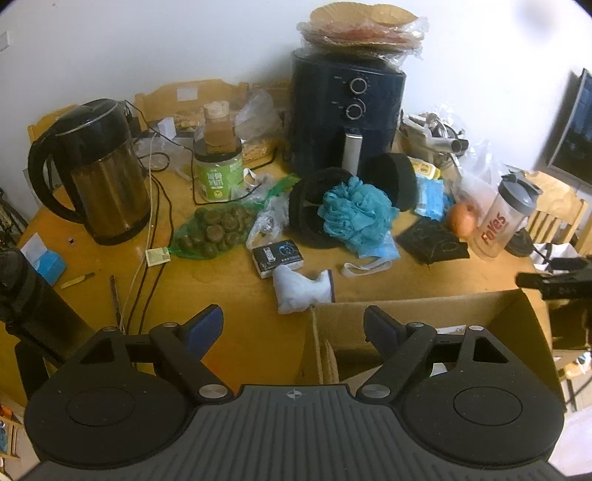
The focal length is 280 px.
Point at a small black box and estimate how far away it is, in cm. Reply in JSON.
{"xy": [270, 256], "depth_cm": 43.6}
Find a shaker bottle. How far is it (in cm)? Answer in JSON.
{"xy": [514, 202], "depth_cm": 37.8}
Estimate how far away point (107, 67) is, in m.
0.657
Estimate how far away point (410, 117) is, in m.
0.704
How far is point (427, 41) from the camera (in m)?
0.631
